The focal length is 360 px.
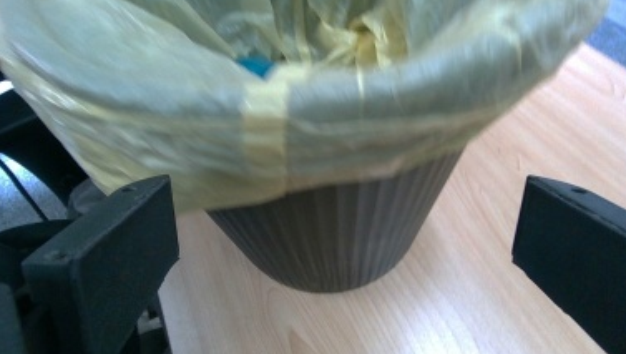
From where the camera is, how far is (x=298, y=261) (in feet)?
0.795

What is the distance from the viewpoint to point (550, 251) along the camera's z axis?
0.078 meters

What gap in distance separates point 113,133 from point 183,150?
0.079 ft

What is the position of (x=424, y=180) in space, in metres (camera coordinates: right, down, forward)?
(0.058, 0.002, 0.188)

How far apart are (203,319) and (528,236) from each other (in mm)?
308

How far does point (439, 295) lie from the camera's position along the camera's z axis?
322 mm

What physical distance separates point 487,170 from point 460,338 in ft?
0.570

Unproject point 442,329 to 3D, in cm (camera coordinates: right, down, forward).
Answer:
(10.9, 12.9, 30.7)

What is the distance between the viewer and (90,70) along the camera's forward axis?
0.106 metres

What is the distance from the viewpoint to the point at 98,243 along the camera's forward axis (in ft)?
0.200

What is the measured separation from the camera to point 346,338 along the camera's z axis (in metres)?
0.310

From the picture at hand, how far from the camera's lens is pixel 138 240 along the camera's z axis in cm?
7.3

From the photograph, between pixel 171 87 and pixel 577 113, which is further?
pixel 577 113

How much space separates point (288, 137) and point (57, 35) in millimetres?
94

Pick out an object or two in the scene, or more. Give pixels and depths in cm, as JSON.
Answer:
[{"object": "bin", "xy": [334, 235], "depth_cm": 20.1}]

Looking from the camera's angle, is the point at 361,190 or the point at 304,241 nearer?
the point at 361,190

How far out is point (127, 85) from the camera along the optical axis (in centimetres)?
9.9

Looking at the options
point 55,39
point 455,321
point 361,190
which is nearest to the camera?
point 55,39
